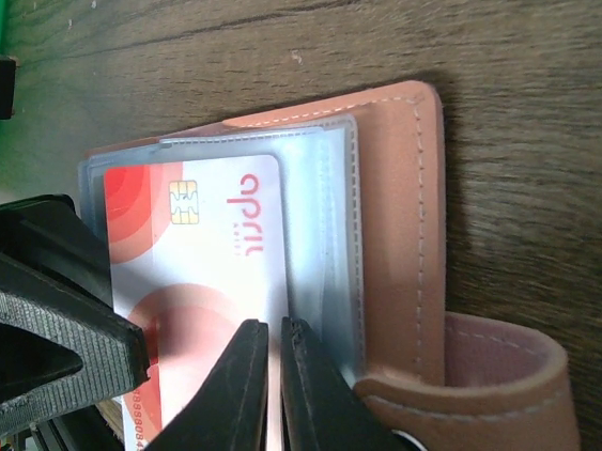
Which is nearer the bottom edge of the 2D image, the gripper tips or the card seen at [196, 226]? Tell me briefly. The gripper tips are closer to the bottom edge than the card seen at [196, 226].
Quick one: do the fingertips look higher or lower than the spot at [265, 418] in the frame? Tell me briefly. In the frame, the fingertips appear higher than the spot at [265, 418].
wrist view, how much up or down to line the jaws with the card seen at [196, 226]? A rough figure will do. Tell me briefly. Should be 20 mm up.
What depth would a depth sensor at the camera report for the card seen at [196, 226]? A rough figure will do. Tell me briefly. 105 mm from the camera.
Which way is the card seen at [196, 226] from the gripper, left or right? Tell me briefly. Left, that's it.
